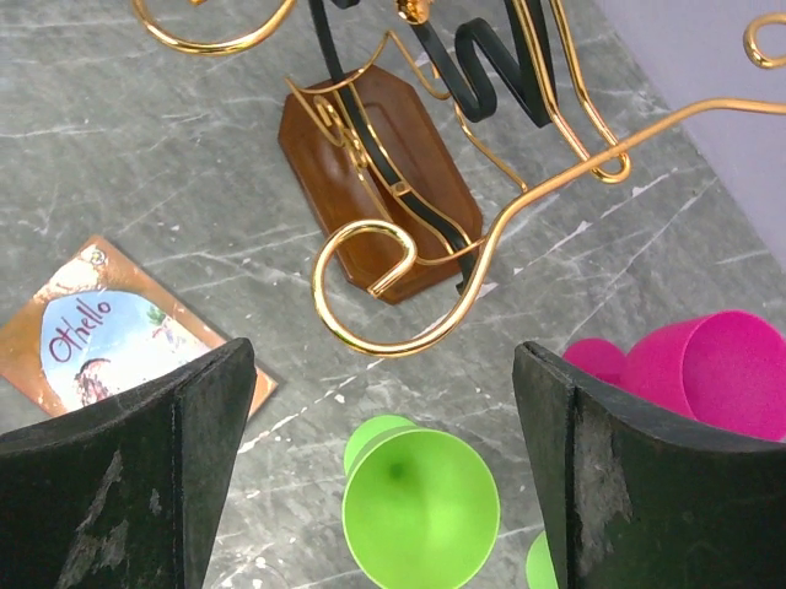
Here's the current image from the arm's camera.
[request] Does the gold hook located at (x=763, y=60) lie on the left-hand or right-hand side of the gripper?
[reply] Right
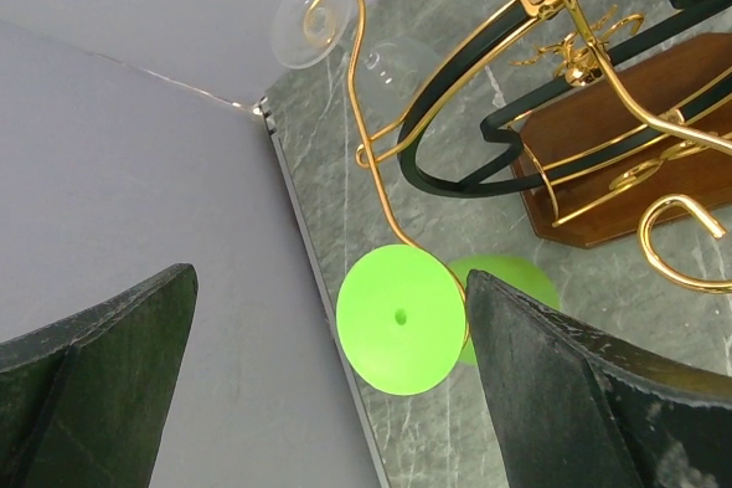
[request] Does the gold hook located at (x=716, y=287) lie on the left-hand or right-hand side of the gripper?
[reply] Right
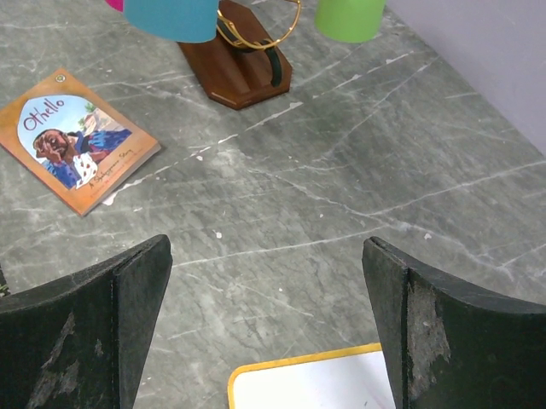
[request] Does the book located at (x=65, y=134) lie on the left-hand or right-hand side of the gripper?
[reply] Left
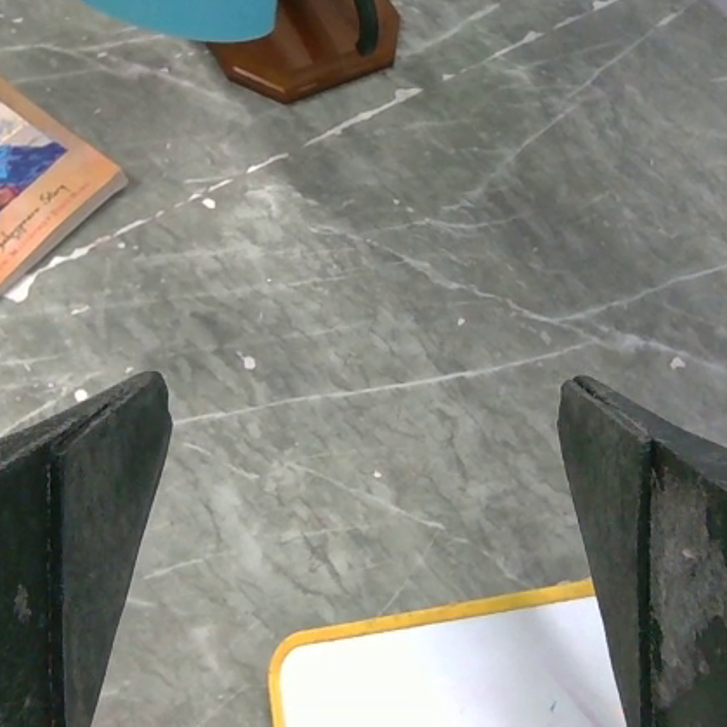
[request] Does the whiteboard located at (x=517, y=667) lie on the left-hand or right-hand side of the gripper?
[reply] Right
